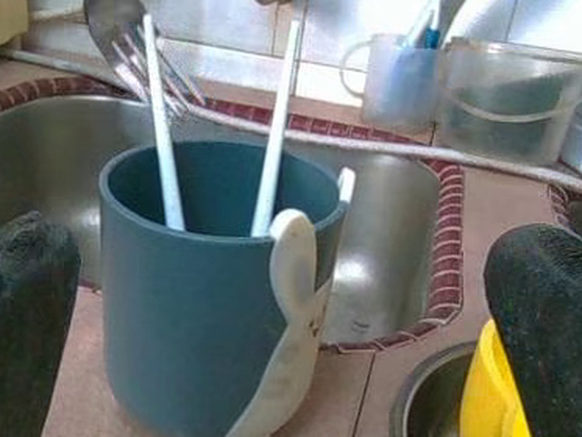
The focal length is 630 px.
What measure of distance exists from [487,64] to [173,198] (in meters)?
0.362

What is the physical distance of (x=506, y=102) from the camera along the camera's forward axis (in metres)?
0.507

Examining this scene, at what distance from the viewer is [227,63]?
0.676m

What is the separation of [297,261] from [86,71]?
1.702 ft

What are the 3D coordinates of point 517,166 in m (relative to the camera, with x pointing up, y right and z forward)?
(0.043, 0.182, 0.525)

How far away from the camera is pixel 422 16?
545mm

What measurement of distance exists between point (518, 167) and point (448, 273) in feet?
0.616

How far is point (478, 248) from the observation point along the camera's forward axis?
409 mm

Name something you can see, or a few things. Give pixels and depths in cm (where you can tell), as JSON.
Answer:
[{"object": "cup", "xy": [208, 294], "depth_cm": 18.5}, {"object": "tines", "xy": [131, 44]}]

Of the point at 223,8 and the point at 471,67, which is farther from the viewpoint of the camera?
the point at 223,8

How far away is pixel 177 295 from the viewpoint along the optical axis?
185 millimetres

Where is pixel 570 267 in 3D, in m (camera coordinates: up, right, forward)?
(-0.006, 0.036, 0.084)

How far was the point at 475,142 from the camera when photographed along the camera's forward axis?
0.527 meters

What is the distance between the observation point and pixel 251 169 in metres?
0.249

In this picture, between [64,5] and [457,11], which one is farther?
[64,5]

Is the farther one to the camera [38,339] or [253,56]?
[253,56]

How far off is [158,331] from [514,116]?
1.290 ft

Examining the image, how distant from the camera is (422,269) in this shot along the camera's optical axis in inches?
16.90
